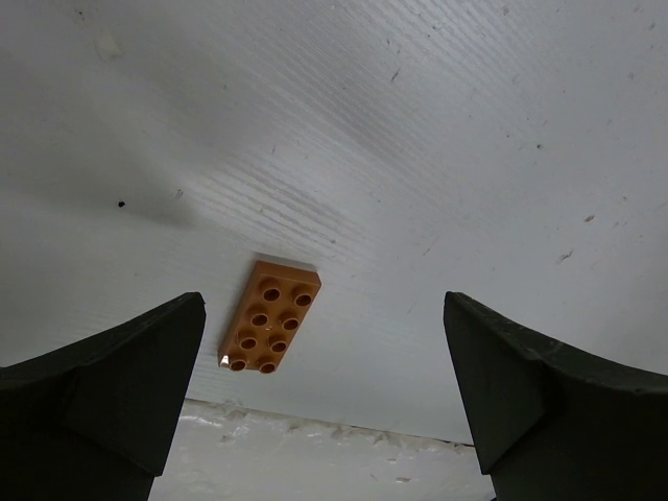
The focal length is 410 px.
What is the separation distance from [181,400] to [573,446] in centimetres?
11.0

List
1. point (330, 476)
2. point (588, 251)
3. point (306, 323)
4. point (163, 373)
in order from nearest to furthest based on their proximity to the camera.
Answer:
1. point (163, 373)
2. point (306, 323)
3. point (588, 251)
4. point (330, 476)

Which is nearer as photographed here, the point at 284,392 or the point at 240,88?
the point at 240,88

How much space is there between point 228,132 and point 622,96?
181 mm

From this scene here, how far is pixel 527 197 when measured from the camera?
0.21 metres

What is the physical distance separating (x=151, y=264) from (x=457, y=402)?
0.25 m

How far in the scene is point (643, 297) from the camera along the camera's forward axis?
0.995ft

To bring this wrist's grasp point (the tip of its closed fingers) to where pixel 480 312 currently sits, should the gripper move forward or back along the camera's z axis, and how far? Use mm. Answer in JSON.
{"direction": "back", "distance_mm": 32}

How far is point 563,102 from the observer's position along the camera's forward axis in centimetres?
18.2

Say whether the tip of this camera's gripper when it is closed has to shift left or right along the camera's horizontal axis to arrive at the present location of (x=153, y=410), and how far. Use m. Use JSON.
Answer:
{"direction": "left", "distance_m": 0.044}

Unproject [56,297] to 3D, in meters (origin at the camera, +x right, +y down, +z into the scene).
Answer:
(-0.118, 0.018, 0.170)

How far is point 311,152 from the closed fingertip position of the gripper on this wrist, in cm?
5.9

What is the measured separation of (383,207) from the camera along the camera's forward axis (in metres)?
0.19

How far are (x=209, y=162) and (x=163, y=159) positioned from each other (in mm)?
16

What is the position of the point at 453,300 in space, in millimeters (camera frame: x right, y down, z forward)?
(40, 15, 140)

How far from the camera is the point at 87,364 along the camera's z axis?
0.08m

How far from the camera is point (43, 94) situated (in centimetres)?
12.7

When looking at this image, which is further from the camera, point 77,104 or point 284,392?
point 284,392

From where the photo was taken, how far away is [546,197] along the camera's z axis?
214 millimetres

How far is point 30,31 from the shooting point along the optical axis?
0.385 ft

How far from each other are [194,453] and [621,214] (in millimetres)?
303

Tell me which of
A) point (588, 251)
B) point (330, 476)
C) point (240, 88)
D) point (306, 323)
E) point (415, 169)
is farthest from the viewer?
point (330, 476)

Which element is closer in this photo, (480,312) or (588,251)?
(480,312)

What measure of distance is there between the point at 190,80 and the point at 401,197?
3.92 inches

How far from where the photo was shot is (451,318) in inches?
5.54

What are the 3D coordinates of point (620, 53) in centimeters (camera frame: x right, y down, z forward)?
(12.3, -8.8, 17.5)

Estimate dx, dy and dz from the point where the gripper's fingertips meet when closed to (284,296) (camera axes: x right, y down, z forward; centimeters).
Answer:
(-1.9, 0.3, 4.2)
